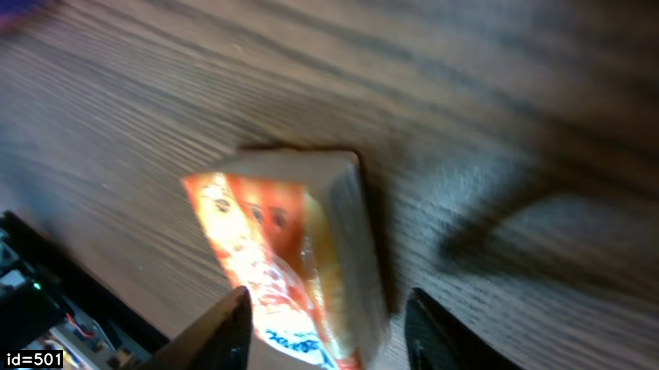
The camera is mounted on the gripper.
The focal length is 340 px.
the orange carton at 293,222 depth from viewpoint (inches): 3
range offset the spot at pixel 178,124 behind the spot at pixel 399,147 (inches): 2
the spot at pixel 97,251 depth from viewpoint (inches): 12
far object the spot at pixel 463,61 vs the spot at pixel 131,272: spot at pixel 131,272
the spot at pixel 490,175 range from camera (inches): 3
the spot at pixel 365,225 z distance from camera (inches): 4
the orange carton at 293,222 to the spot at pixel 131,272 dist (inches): 11
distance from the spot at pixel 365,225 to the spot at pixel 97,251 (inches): 12
